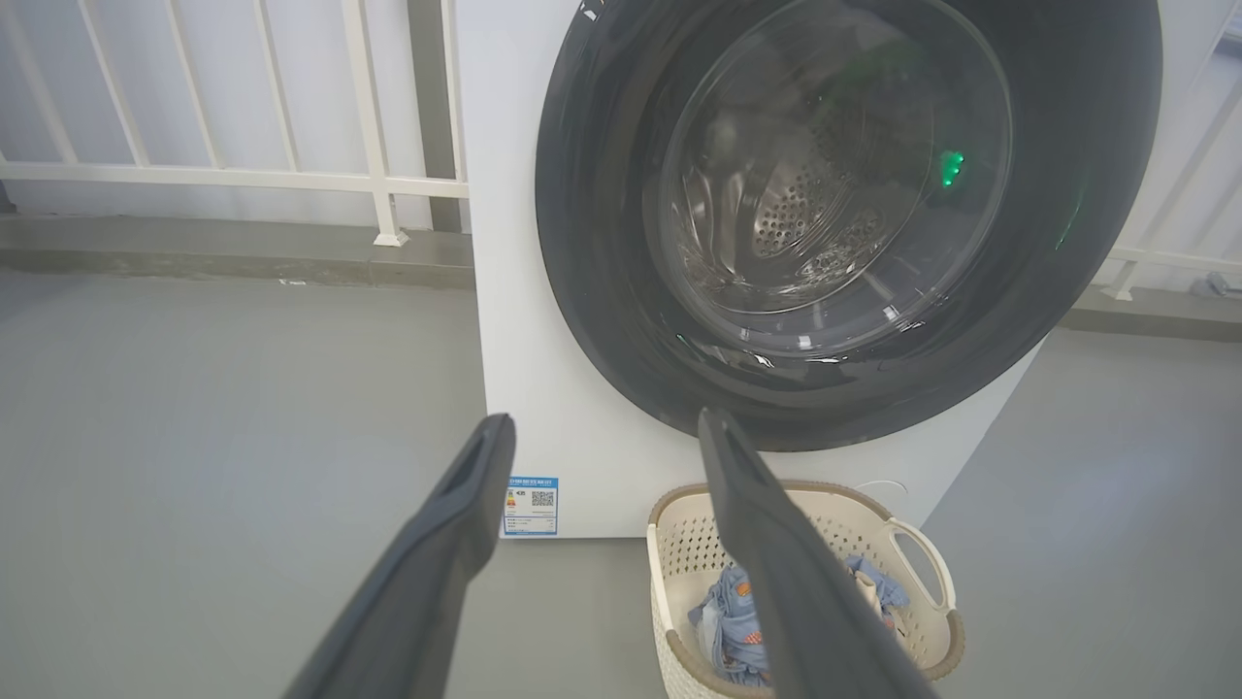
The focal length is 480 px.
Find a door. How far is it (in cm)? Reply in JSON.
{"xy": [602, 244], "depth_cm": 38.3}
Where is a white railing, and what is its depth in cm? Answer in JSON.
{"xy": [234, 175], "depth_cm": 106.9}
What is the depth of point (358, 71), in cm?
97.1
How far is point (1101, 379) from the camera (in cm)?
111.4
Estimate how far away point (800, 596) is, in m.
0.071
